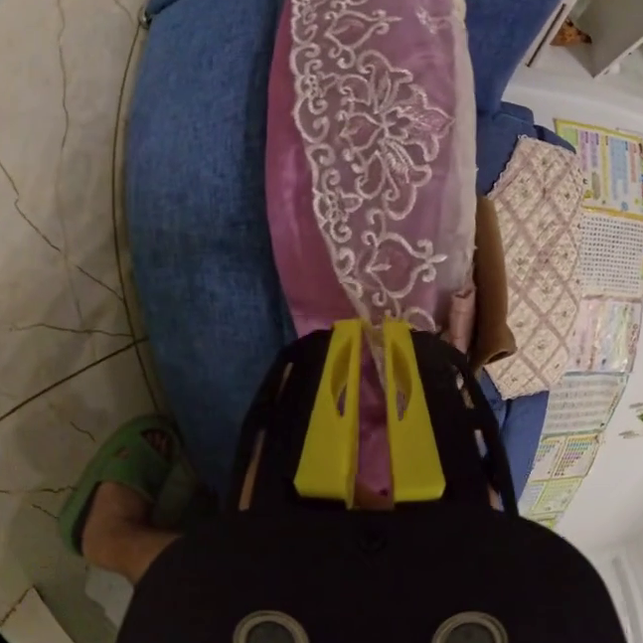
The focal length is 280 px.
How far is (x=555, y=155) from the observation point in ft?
3.218

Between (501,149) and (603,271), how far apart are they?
4.959ft

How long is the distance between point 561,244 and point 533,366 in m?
0.728

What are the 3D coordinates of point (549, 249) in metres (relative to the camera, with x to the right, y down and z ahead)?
(1.184, -0.396, 1.132)

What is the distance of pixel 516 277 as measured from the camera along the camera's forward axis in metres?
1.176

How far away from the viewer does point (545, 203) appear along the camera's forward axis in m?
1.060

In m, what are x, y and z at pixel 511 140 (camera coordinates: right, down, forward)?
(0.873, -0.901, 0.983)

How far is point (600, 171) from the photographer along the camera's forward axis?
125.2 cm

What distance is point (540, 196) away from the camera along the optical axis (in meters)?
1.050

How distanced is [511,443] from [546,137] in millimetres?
1957

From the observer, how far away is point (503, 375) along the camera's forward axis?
4.422 ft

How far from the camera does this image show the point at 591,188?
1.325 m

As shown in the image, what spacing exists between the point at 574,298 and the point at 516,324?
48.1cm

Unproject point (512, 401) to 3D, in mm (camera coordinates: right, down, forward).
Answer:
(1212, 521, 1483)

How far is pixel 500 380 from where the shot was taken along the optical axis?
136.0 cm

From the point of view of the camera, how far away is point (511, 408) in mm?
1494
